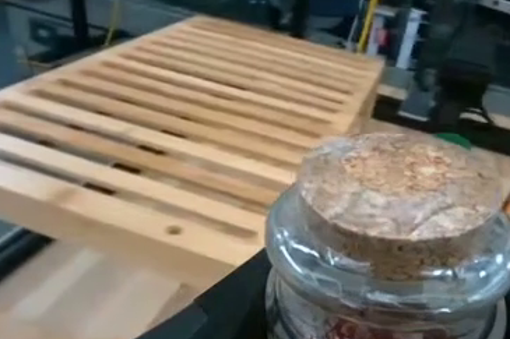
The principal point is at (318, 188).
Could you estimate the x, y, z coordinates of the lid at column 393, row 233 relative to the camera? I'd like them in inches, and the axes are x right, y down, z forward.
(0.4, 0.2, 2.5)
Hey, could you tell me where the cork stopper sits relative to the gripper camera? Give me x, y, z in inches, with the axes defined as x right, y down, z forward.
(0.5, 0.0, 2.8)
